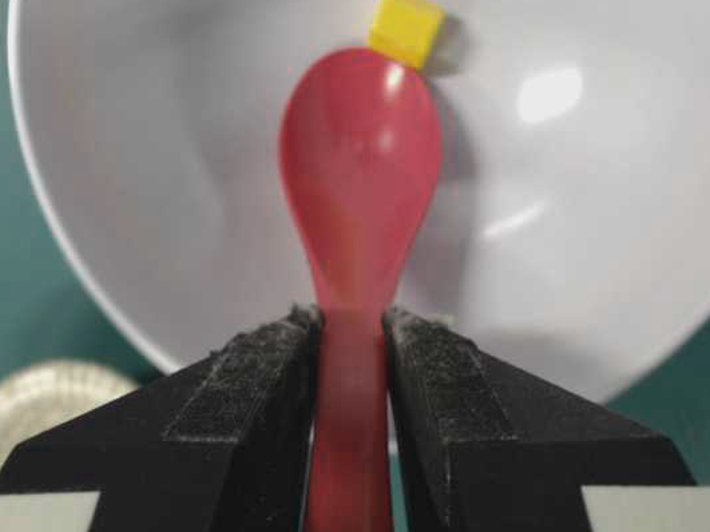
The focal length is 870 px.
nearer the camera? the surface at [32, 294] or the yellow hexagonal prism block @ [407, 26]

the yellow hexagonal prism block @ [407, 26]

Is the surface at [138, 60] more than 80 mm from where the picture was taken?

yes

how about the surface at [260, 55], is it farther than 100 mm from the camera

yes

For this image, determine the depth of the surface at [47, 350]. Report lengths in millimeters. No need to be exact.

about 247 mm

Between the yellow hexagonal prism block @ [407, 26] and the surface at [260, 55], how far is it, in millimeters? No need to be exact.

about 36 mm

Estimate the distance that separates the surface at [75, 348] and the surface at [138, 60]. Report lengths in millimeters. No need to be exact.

about 91 mm

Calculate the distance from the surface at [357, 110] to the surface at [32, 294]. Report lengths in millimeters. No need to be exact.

about 110 mm

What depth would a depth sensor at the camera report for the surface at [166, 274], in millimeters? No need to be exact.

about 188 mm

